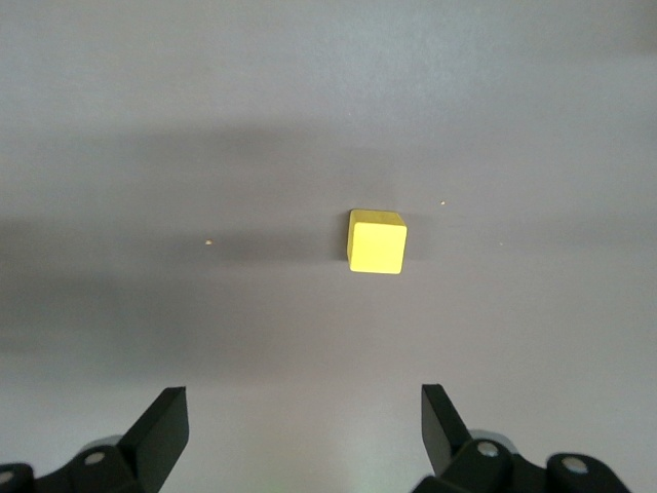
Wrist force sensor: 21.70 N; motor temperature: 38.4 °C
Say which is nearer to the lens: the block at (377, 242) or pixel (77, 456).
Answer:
pixel (77, 456)
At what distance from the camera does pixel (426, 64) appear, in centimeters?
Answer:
36.4 cm
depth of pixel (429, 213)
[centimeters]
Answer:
41.7 cm
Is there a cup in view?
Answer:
No, there isn't.
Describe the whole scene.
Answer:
A yellow block rests near the middle of a smooth, light grey surface with soft shadows on it. A couple of tiny specks lie nearby. Two black gripper fingers reach in from the bottom left and bottom right corners.
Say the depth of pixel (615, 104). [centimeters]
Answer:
37.9 cm
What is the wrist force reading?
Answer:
The wrist force reading is 21.70 N.
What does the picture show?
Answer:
A small yellow block sits on a plain grey surface, with two black gripper fingers at the bottom edge.
